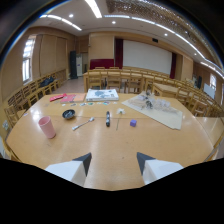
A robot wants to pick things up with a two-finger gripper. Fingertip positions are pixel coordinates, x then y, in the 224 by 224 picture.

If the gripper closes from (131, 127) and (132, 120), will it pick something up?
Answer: Yes

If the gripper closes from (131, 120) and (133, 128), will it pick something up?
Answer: Yes

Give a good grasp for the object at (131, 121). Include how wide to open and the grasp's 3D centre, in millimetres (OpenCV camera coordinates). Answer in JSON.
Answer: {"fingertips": [[129, 126], [137, 121]], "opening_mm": 72, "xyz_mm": [127, 70, 504]}

